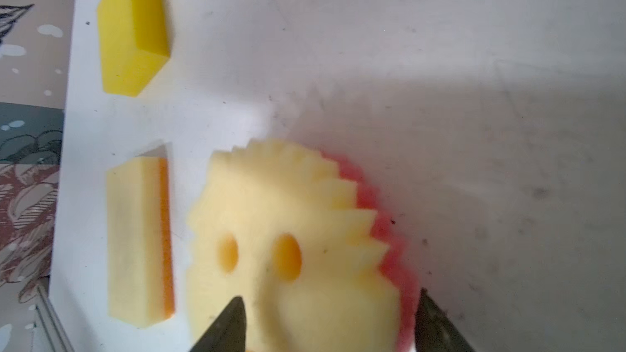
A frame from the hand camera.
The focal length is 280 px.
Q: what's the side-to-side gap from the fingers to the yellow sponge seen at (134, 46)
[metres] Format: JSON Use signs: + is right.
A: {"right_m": -0.146}
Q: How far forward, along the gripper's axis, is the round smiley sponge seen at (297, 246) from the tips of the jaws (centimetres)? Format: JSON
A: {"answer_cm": 1.6}
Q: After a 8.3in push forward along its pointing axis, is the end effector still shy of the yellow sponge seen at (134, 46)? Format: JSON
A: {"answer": false}
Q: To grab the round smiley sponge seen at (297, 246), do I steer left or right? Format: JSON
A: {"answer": "left"}
